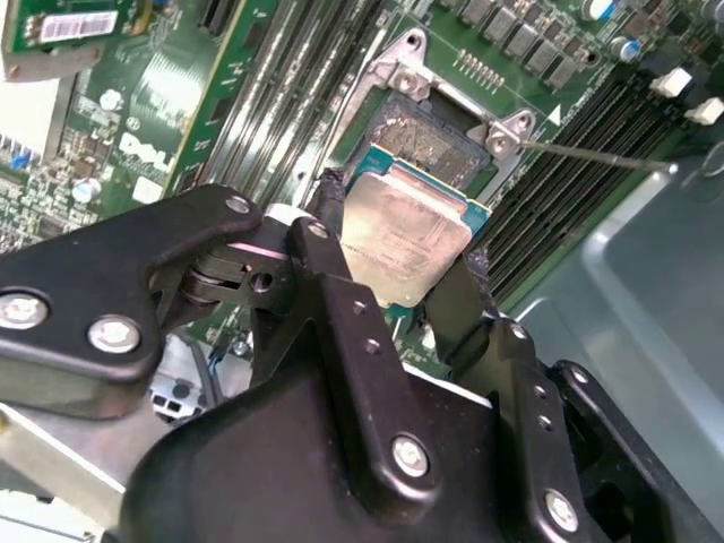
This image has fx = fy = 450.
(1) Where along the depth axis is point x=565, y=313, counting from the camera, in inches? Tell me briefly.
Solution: In this image, the depth of point x=565, y=313 is roughly 8.1 in.
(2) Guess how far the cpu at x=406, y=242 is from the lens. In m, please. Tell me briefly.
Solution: The distance from the camera to the cpu at x=406, y=242 is 0.145 m.
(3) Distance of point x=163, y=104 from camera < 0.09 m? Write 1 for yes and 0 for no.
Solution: 0
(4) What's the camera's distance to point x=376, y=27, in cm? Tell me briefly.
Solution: The camera sees point x=376, y=27 at a depth of 16.6 cm.
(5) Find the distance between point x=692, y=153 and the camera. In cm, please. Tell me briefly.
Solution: From where the picture was taken, point x=692, y=153 is about 18.5 cm away.
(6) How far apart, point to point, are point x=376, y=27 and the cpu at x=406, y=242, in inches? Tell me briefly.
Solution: The straight-line distance between point x=376, y=27 and the cpu at x=406, y=242 is 3.3 in.
